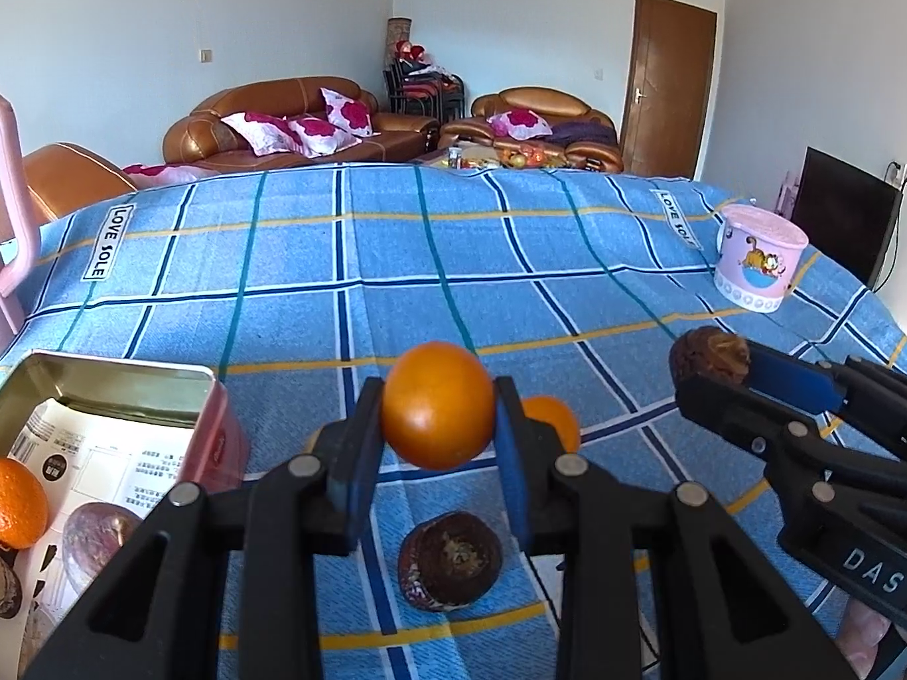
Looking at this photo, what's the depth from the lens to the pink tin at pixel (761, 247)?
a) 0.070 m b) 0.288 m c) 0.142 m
b) 0.288 m
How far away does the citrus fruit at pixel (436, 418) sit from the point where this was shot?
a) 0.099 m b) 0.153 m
a) 0.099 m
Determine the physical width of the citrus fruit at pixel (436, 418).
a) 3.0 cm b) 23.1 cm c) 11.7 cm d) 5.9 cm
a) 3.0 cm
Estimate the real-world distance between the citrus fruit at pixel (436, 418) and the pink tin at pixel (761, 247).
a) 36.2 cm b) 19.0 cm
a) 36.2 cm
